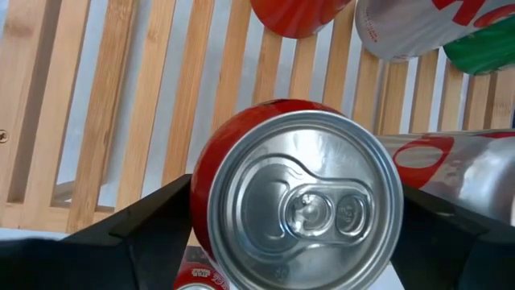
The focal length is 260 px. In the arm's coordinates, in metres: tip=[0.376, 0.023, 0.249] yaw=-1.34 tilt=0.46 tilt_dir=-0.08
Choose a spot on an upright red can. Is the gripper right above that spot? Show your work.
Upright red can: pixel (294, 200)
Where the gripper would land: (281, 188)
Error right in the image ≈ -0.005 m (measured parallel to the ground, though from here the point appears right of the landing spot)
Error up in the image ≈ -0.001 m
Image right, in the arm's axes = (cos(yaw), sin(yaw)) = (cos(-1.34), sin(-1.34)) = (0.229, -0.973)
Image up, in the arm's axes = (-sin(yaw), cos(yaw)) = (0.973, 0.229)
Move = error right * image right + error up * image up = -0.005 * (0.229, -0.973) + (-0.001) * (0.973, 0.229) = (-0.002, 0.005) m
Goal = tip + move = (0.376, 0.023) + (-0.002, 0.005) = (0.374, 0.028) m
Length of the move = sqrt((-0.002)^2 + 0.005^2) = 0.005 m
Lined up (within 0.02 m)? 0.005 < 0.02, so yes
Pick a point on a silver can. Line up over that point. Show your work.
Silver can: pixel (466, 164)
Where the gripper would land: (281, 188)
Error right in the image ≈ 0.064 m
Error up in the image ≈ 0.010 m
Image right, in the arm's axes = (cos(yaw), sin(yaw)) = (cos(-1.34), sin(-1.34)) = (0.229, -0.973)
Image up, in the arm's axes = (-sin(yaw), cos(yaw)) = (0.973, 0.229)
Move = error right * image right + error up * image up = 0.064 * (0.229, -0.973) + 0.010 * (0.973, 0.229) = (0.024, -0.060) m
Goal = tip + move = (0.376, 0.023) + (0.024, -0.060) = (0.400, -0.037) m
Length of the move = sqrt(0.024^2 + (-0.060)^2) = 0.065 m
Lined up to begin with (within 0.02 m)? 0.065 >= 0.02, so no
